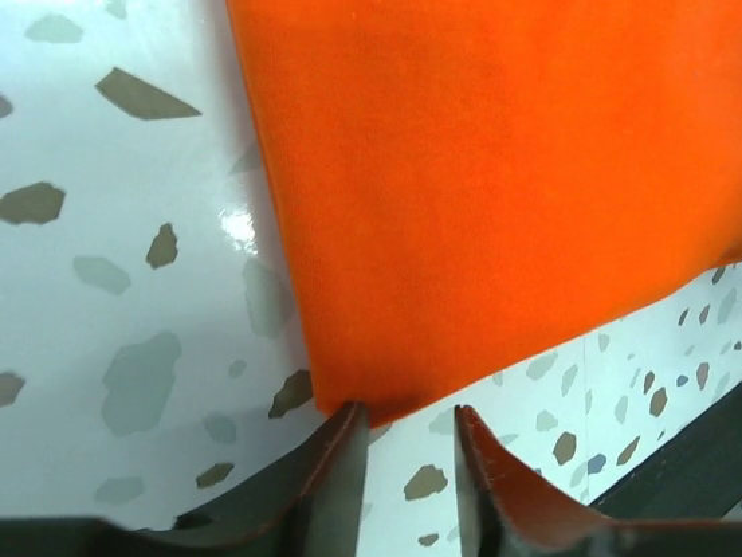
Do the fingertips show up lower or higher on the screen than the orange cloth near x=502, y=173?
Lower.

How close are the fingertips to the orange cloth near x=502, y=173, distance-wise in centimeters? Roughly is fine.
Approx. 7cm.

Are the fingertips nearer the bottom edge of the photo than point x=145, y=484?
No.

